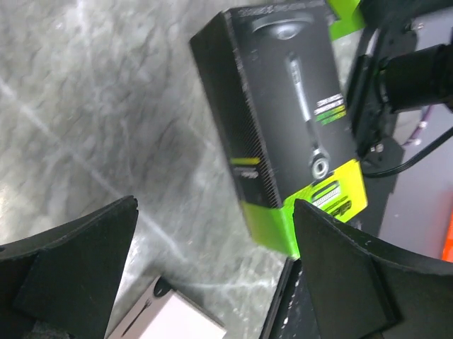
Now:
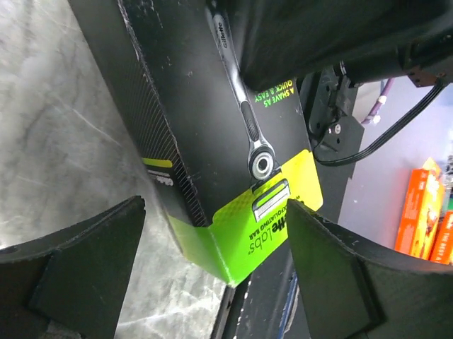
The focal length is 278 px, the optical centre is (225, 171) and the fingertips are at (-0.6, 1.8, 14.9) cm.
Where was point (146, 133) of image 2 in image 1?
[239, 138]
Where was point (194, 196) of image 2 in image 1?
[272, 185]
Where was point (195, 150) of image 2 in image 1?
[275, 152]
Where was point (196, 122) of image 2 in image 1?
[276, 132]
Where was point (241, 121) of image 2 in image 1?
[306, 134]
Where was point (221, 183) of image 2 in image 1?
[291, 178]
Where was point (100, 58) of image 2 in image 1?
[210, 88]
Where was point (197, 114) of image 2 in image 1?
[278, 126]
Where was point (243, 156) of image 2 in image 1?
[306, 159]
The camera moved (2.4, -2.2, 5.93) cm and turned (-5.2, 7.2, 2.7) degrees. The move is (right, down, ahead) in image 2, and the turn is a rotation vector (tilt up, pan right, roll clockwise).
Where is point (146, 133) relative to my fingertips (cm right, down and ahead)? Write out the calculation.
In image 1: (239, 138)
Lens distortion: small
Corrected for the turn = (239, 138) rotated by (5.2, -7.2, -2.7) degrees = (202, 112)
Parallax in x = 202 − 146 = 56 px
Pixels from centre = 202 − 225 = -23 px
Depth = (focal length × move right − pixels from centre × move ahead) ÷ parallax = (278 × 2.4 − (-23) × 5.93) ÷ 56 = (667.2 − (-136.39)) ÷ 56 = 803.59 ÷ 56 = 14.3 cm
Right of the camera = (x − centre x) × depth ÷ focal length = (146 − 225) × 14.3 ÷ 278 = -4.1 cm
Down from the camera = (y − centre y) × depth ÷ focal length = (133 − 171) × 14.3 ÷ 278 = -2.0 cm
From the fingertips = (right, down, depth) − fingertips = (-4.1, -2.0, 14.3) − (-0.6, 1.8, 14.9) = (-3.5, -3.8, -0.6) cm
Between the fingers? no
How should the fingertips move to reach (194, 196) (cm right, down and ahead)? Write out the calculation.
In image 1: (272, 185)
Lens distortion: small
Corrected for the turn = (272, 185) rotated by (5.2, -7.2, -2.7) degrees = (237, 158)
Parallax in x = 237 − 194 = 43 px
Pixels from centre = 237 − 225 = 12 px
Depth = (focal length × move right − pixels from centre × move ahead) ÷ parallax = (278 × 2.4 − 12 × 5.93) ÷ 43 = (667.2 − 71.16) ÷ 43 = 596.04 ÷ 43 = 13.9 cm
Right of the camera = (x − centre x) × depth ÷ focal length = (194 − 225) × 13.9 ÷ 278 = -1.6 cm
Down from the camera = (y − centre y) × depth ÷ focal length = (196 − 171) × 13.9 ÷ 278 = 1.2 cm
From the fingertips = (right, down, depth) − fingertips = (-1.6, 1.2, 13.9) − (-0.6, 1.8, 14.9) = (-1.0, -0.6, -1.0) cm
Between the fingers? maybe
